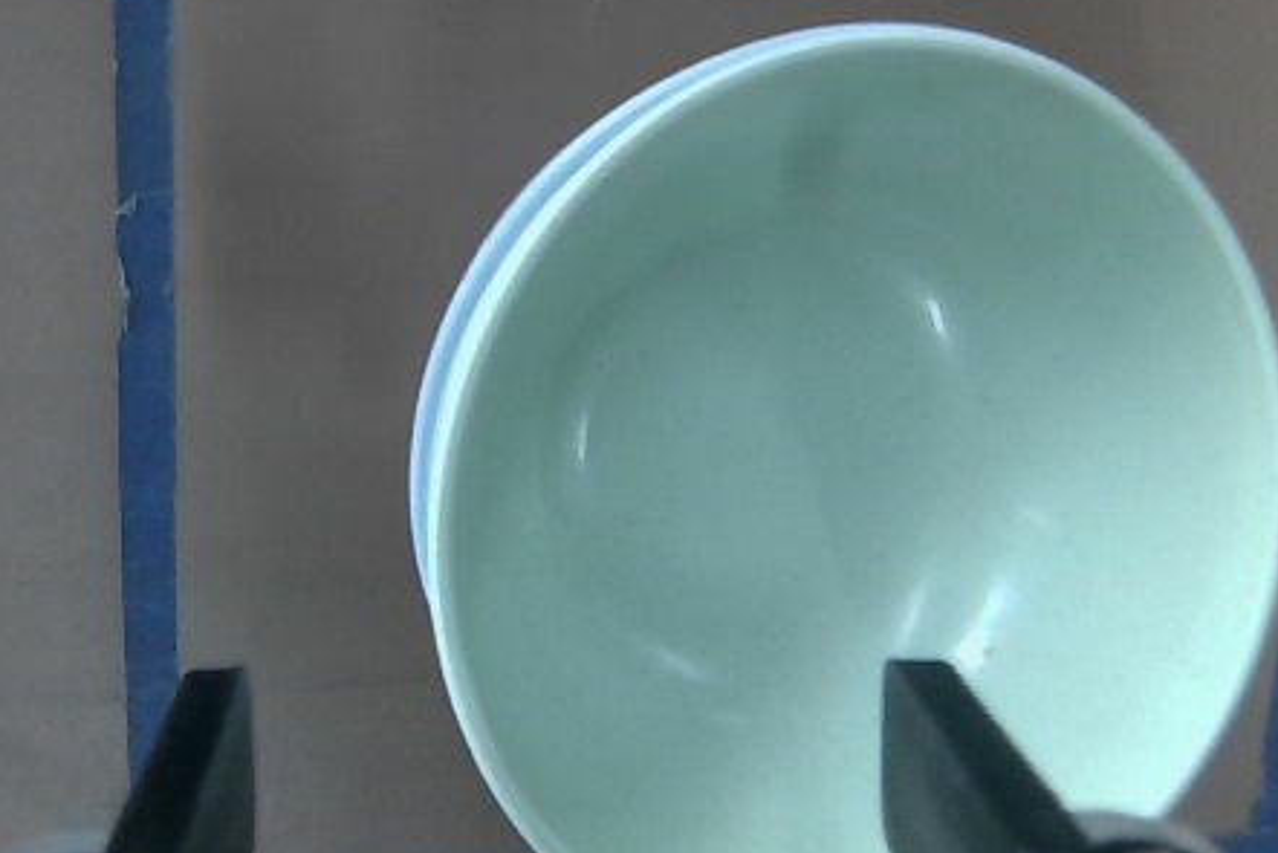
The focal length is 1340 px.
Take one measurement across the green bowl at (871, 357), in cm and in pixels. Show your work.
Actual size ≈ 13.5 cm
Edge pixels: (442, 666), (1255, 288)
Size in pixels = √((1255 - 442)² + (666 - 288)²) = 897 px
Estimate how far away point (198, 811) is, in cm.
11.2
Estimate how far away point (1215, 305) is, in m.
0.206
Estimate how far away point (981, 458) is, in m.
0.246
